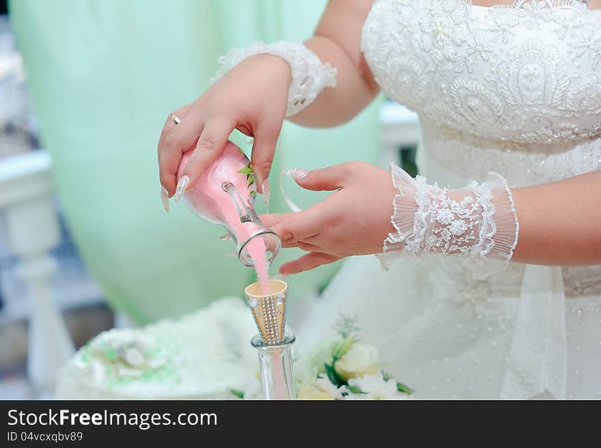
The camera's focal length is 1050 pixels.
the lace cuff at (453,222) length estimate (centimeters)	12
closer to viewer the glass bottle at (232,203) vs the floral arrangement	glass bottle
distance camera to the lace cuff at (453,222) (centimeters)	101
